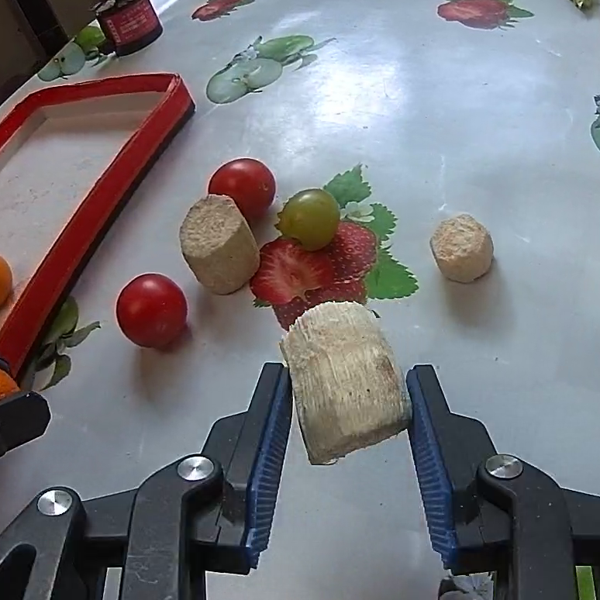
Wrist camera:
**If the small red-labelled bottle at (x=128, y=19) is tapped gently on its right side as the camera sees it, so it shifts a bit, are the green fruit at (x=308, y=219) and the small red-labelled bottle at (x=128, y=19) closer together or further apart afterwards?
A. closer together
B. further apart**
B

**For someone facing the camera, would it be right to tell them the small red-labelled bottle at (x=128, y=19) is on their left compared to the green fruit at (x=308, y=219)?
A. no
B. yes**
A

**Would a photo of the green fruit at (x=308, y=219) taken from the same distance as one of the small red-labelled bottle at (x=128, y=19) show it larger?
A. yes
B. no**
B

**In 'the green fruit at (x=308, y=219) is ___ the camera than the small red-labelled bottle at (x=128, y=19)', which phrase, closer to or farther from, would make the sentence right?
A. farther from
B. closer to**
B

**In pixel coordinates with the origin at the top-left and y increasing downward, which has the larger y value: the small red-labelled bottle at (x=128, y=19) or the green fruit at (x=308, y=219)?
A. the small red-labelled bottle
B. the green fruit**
B

